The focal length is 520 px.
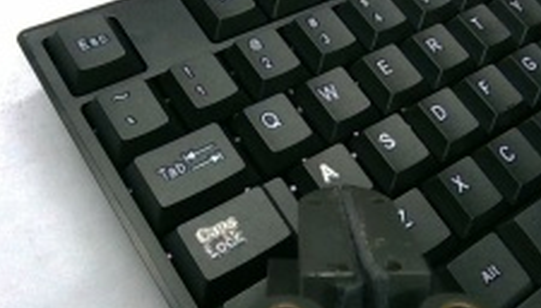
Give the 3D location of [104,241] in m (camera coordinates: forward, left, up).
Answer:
(0.129, 0.041, -0.022)

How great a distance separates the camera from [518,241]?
12.5 cm

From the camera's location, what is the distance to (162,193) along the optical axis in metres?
0.115

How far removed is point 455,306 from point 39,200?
10.5cm

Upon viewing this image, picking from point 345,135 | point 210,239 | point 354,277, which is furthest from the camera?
point 345,135

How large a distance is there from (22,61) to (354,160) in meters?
0.098

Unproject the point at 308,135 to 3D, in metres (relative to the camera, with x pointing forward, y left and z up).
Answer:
(0.128, -0.009, 0.004)

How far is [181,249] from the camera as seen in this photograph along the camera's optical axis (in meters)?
0.111

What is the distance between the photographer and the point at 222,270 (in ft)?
0.356

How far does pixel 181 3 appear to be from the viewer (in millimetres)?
148

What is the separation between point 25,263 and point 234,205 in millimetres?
52

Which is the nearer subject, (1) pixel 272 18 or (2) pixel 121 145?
(2) pixel 121 145

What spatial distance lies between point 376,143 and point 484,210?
31mm

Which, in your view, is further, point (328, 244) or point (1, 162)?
point (1, 162)

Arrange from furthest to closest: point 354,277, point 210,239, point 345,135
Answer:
point 345,135 > point 210,239 > point 354,277

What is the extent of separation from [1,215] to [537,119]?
0.467ft

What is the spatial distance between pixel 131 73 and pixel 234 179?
1.59 inches

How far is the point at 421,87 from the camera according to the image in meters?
0.144

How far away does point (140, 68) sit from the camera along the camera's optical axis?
0.138 m

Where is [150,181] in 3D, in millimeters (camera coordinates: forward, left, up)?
(116, 26, -6)

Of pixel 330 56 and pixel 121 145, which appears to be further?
pixel 330 56

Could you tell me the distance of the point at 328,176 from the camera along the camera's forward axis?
0.123 meters

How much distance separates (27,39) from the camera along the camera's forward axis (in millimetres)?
135
